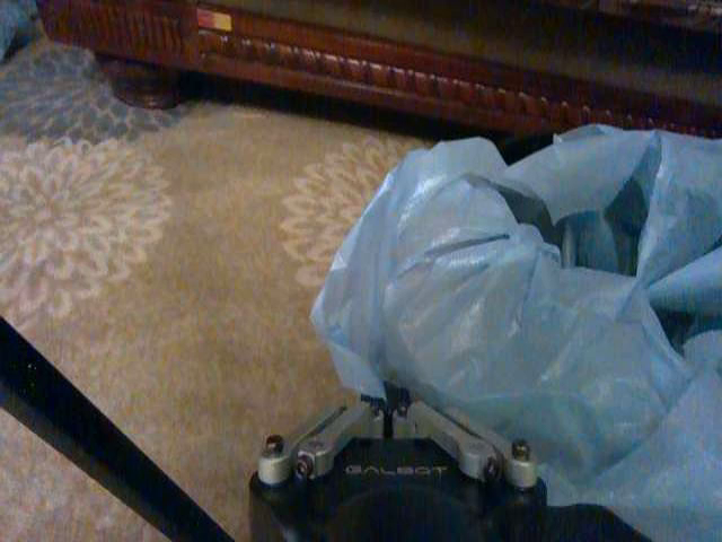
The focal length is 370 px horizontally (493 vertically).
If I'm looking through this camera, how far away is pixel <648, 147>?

Estimated at 222 mm.

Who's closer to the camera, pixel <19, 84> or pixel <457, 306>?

Pixel <457, 306>, it seems.

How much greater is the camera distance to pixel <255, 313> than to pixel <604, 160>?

Around 258 mm, I think.

